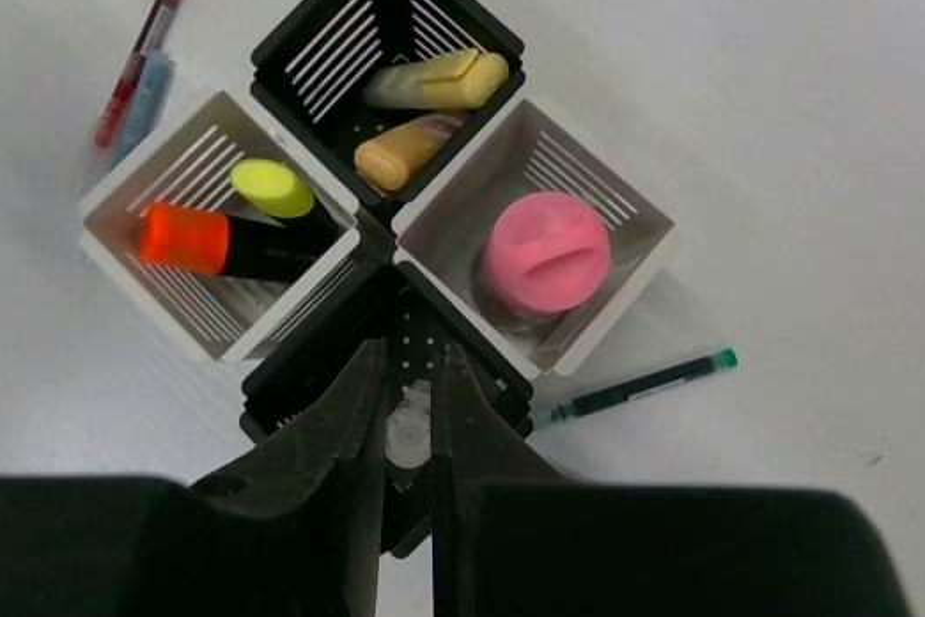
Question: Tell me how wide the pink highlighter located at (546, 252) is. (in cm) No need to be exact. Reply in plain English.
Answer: In reality, the pink highlighter located at (546, 252) is 4 centimeters wide.

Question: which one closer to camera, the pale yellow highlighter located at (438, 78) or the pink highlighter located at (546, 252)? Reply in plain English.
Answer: Of the pale yellow highlighter located at (438, 78) and the pink highlighter located at (546, 252), the lower depth value goes to the pink highlighter.

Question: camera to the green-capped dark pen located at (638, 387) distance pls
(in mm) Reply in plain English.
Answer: The green-capped dark pen located at (638, 387) appears at a camera distance of 349 millimeters.

